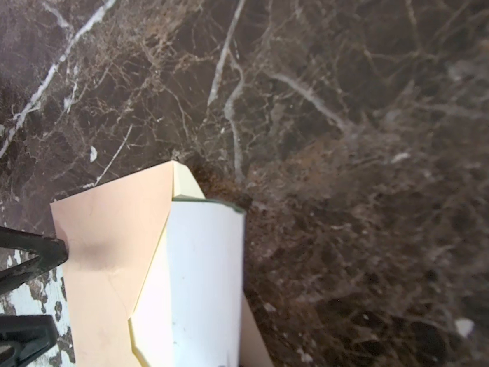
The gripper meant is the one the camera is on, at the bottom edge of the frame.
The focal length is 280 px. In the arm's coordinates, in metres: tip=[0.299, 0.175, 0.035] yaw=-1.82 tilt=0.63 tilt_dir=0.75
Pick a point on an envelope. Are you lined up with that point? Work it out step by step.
Envelope: at (111, 221)
Spot straight below the gripper: (253, 328)
Gap right in the picture ≈ -0.092 m
Gap up in the picture ≈ 0.031 m
Picture right, in the arm's axes = (cos(yaw), sin(yaw)) = (cos(-1.82), sin(-1.82)) = (-0.247, -0.969)
Picture up, in the arm's axes = (-sin(yaw), cos(yaw)) = (0.969, -0.247)
Move = gap right × picture right + gap up × picture up = -0.092 × (-0.247, -0.969) + 0.031 × (0.969, -0.247) = (0.053, 0.081) m
New position = tip + move = (0.299, 0.175) + (0.053, 0.081) = (0.352, 0.256) m
Distance to move = √(0.053² + 0.081²) = 0.097 m
Lined up (within 0.02 m)? 0.097 ≥ 0.02, so no
